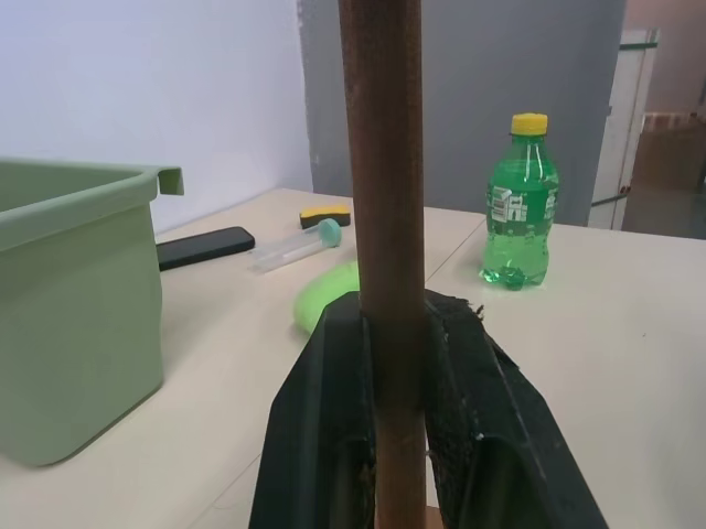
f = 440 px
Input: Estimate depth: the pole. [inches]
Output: 2.8 inches
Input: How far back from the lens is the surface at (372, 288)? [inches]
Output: 3.1 inches
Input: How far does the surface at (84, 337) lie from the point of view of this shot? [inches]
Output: 9.7 inches
